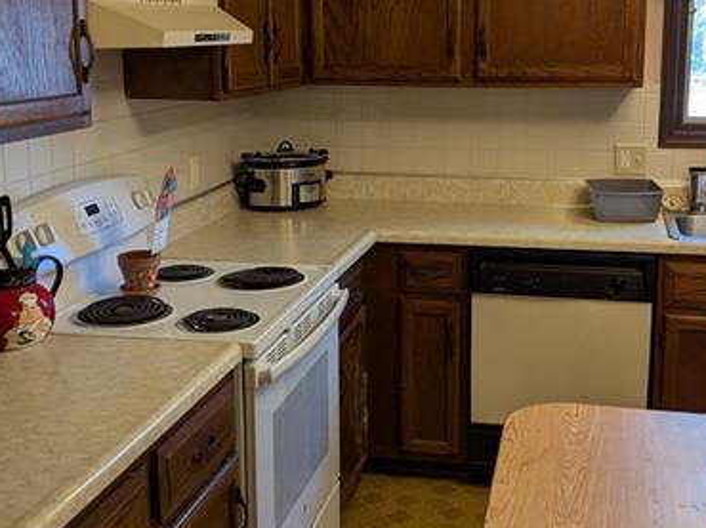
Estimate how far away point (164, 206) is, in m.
2.840
